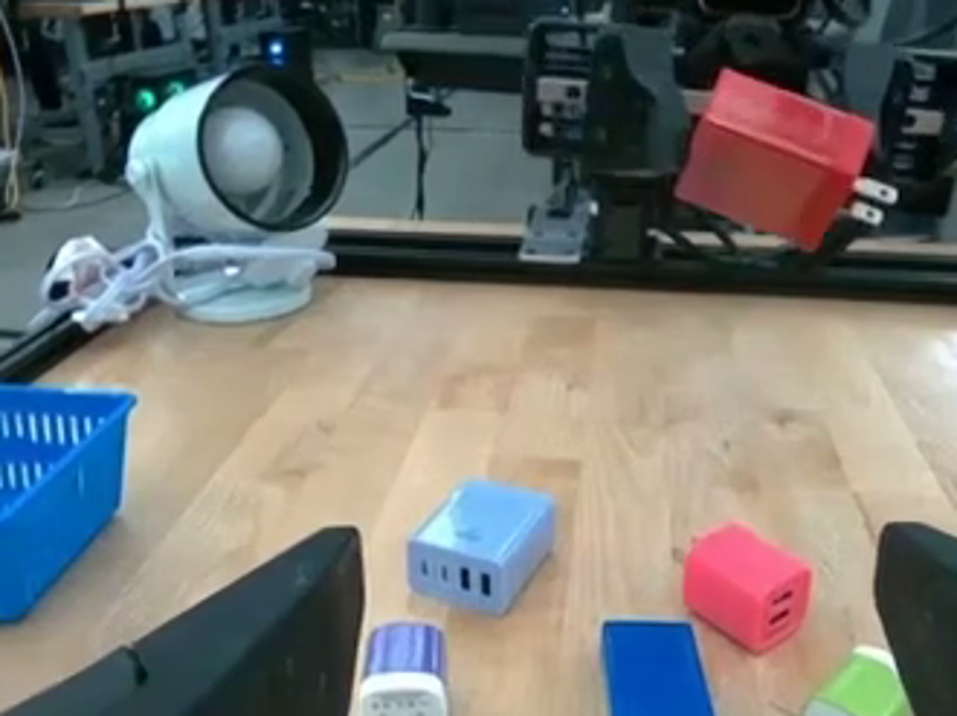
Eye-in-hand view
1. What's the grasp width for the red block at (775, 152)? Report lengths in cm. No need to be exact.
6cm
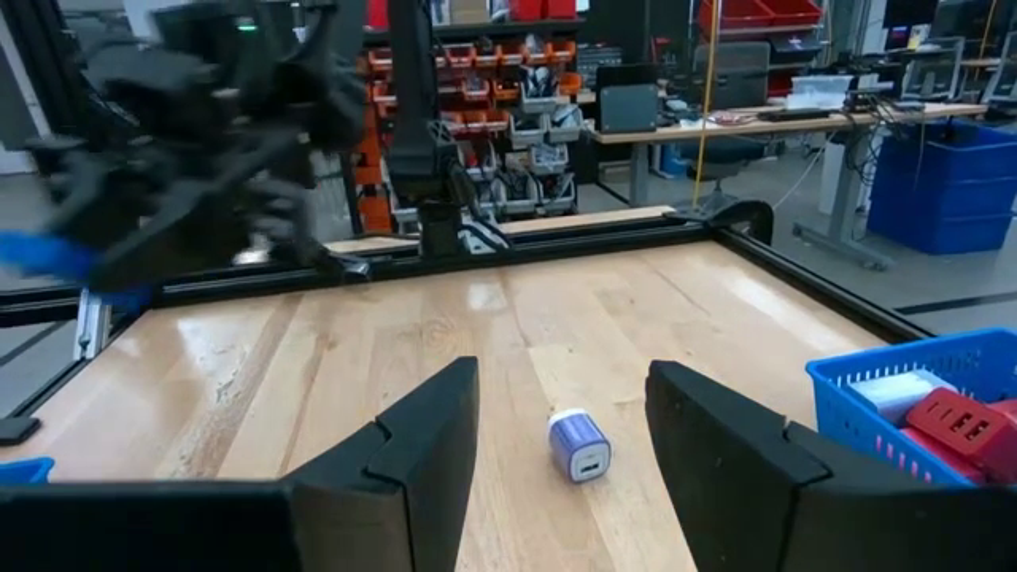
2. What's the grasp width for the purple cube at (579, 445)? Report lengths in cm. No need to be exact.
5cm
